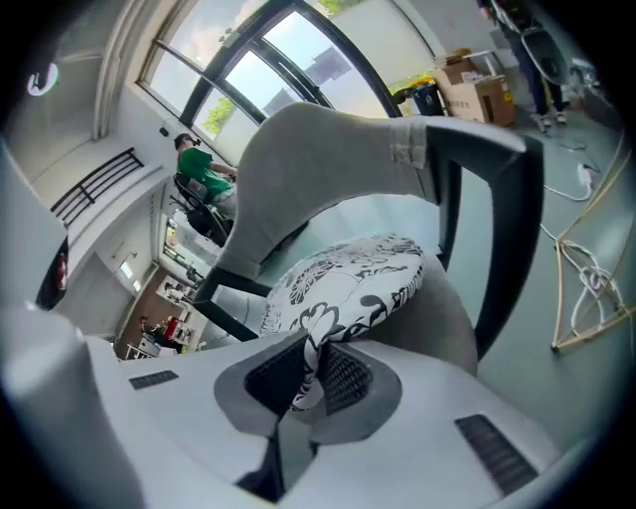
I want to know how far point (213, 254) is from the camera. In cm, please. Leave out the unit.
302
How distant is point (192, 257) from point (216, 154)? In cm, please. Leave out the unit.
367
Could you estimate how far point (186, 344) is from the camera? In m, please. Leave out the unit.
3.30
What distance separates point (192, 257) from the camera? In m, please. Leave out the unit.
4.19
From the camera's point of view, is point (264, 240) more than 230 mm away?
yes
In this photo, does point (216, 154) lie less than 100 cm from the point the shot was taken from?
no
